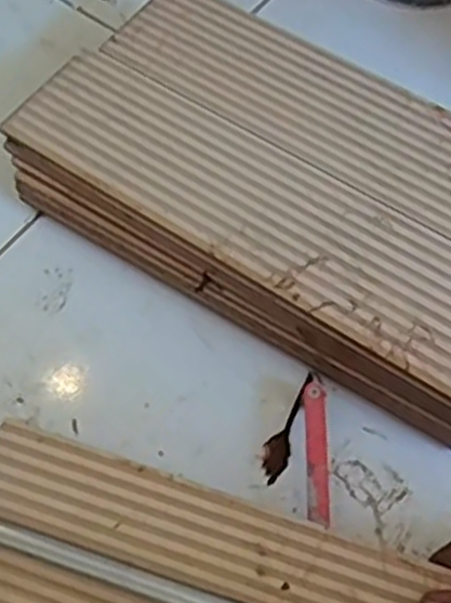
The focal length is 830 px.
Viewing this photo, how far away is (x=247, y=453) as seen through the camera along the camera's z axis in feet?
1.908

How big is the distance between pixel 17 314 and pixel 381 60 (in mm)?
395

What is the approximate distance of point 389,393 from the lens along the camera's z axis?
0.556m

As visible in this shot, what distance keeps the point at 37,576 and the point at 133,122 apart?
1.046ft

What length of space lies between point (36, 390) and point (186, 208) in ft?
0.566

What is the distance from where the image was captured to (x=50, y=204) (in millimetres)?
650

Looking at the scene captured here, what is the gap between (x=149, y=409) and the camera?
0.603m

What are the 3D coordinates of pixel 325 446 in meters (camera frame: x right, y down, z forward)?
(0.067, 0.096, 0.550)

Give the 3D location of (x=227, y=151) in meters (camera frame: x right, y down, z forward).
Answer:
(0.002, -0.110, 0.602)

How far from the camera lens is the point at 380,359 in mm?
521

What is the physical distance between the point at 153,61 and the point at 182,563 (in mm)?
372

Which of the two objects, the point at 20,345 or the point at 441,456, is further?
the point at 20,345

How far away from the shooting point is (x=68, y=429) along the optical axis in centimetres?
59.8

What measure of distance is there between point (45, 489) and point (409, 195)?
0.313m

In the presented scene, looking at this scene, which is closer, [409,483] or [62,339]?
[409,483]

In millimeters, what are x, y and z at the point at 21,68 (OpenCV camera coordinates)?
(-186, -212, 763)

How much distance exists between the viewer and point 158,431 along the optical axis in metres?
0.595

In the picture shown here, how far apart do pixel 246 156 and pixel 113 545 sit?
27.9 centimetres

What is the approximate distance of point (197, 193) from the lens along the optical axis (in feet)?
1.915

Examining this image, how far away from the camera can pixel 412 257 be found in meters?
0.547
